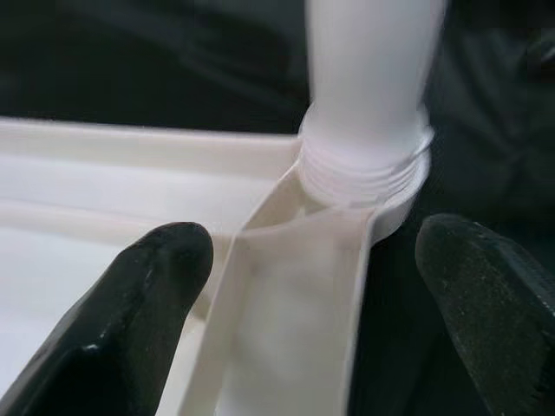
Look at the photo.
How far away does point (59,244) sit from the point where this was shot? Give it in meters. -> About 0.191 meters
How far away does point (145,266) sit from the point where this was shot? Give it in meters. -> About 0.069 meters
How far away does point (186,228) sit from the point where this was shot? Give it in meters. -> About 0.093 meters
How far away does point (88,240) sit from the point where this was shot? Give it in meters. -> About 0.188 meters
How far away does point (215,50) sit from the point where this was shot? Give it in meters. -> About 0.265 meters
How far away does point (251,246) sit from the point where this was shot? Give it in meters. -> About 0.154 meters
